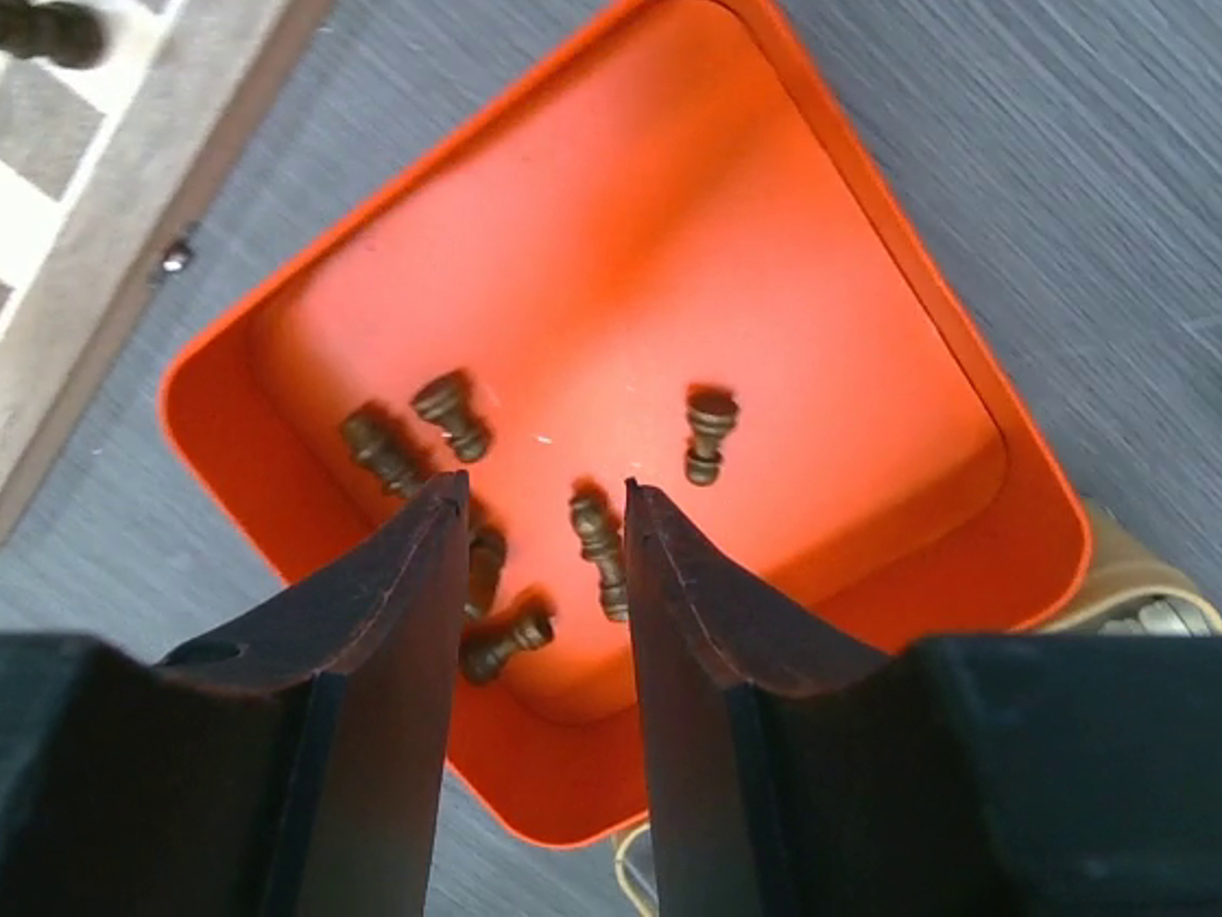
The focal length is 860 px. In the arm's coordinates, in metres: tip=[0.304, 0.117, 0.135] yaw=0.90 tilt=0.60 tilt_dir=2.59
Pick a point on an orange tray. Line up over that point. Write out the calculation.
Orange tray: at (666, 217)
Going straight down, the gripper lands at: (583, 347)
Offset right in the picture ~ 0.025 m
Offset up in the picture ~ 0.040 m
Picture right, in the arm's axes = (cos(yaw), sin(yaw)) = (cos(0.90), sin(0.90)) = (0.622, 0.783)
Picture up, in the arm's axes = (-sin(yaw), cos(yaw)) = (-0.783, 0.622)
Move = offset right * picture right + offset up * picture up = 0.025 * (0.622, 0.783) + 0.040 * (-0.783, 0.622) = (-0.016, 0.044) m
Goal = tip + move = (0.304, 0.117) + (-0.016, 0.044) = (0.288, 0.161) m
Length of the move = sqrt((-0.016)**2 + 0.044**2) = 0.047 m
Lined up to begin with (within 0.02 m)? 0.047 >= 0.02, so no
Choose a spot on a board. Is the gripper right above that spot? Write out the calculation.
Board: at (29, 191)
Going straight down, the gripper lands at: (583, 347)
Offset right in the picture ~ -0.156 m
Offset up in the picture ~ 0.047 m
Picture right, in the arm's axes = (cos(yaw), sin(yaw)) = (cos(0.90), sin(0.90)) = (0.622, 0.783)
Picture up, in the arm's axes = (-sin(yaw), cos(yaw)) = (-0.783, 0.622)
Move = offset right * picture right + offset up * picture up = -0.156 * (0.622, 0.783) + 0.047 * (-0.783, 0.622) = (-0.134, -0.093) m
Goal = tip + move = (0.304, 0.117) + (-0.134, -0.093) = (0.170, 0.024) m
Length of the move = sqrt((-0.134)**2 + (-0.093)**2) = 0.163 m
Lined up (within 0.02 m)? 0.163 >= 0.02, so no
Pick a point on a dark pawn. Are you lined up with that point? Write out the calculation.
Dark pawn: at (64, 33)
Going straight down, the gripper lands at: (583, 347)
Offset right in the picture ~ -0.129 m
Offset up in the picture ~ 0.088 m
Picture right, in the arm's axes = (cos(yaw), sin(yaw)) = (cos(0.90), sin(0.90)) = (0.622, 0.783)
Picture up, in the arm's axes = (-sin(yaw), cos(yaw)) = (-0.783, 0.622)
Move = offset right * picture right + offset up * picture up = -0.129 * (0.622, 0.783) + 0.088 * (-0.783, 0.622) = (-0.149, -0.046) m
Goal = tip + move = (0.304, 0.117) + (-0.149, -0.046) = (0.155, 0.071) m
Length of the move = sqrt((-0.149)**2 + (-0.046)**2) = 0.156 m
Lined up (within 0.02 m)? 0.156 >= 0.02, so no
